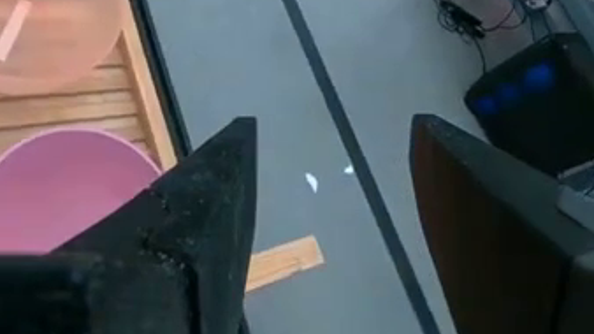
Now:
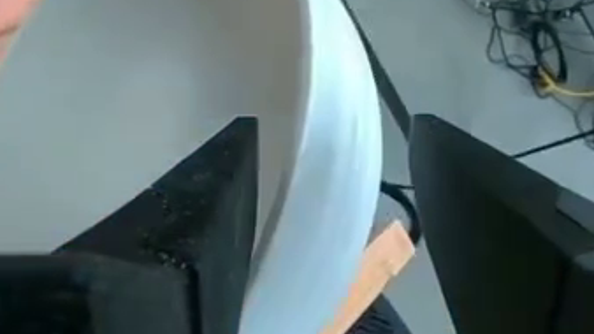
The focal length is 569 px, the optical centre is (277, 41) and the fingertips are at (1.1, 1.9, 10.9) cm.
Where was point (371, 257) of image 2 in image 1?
[283, 252]
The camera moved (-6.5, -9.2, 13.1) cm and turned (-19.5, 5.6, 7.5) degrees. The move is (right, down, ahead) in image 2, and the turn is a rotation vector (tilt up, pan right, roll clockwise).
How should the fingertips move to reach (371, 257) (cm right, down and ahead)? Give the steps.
Match in image 1: (283, 252)
Lens distortion: small
Corrected for the turn = (283, 252) rotated by (19.5, -5.6, -7.5) degrees = (242, 51)
Disparity in y = 51 − 257 = -206 px
Pixels from centre = 51 − 41 = 10 px
Depth = (focal length × move down − pixels from centre × move ahead) ÷ disparity = (569 × (-9.2) − 10 × 13.1) ÷ (-206) = (-5234.8 − 131) ÷ (-206) = -5365.8 ÷ (-206) = 26.0 cm
Right of the camera = (x − centre x) × depth ÷ focal length = (371 − 277) × 26.0 ÷ 569 = 4.3 cm
Down from the camera = (y − centre y) × depth ÷ focal length = (257 − 41) × 26.0 ÷ 569 = 9.9 cm
From the fingertips = (right, down, depth) − fingertips = (4.3, 9.9, 26.0) − (1.1, 1.9, 10.9) = (3.2, 8.0, 15.1) cm
Would closing now pinch that exact spot? no
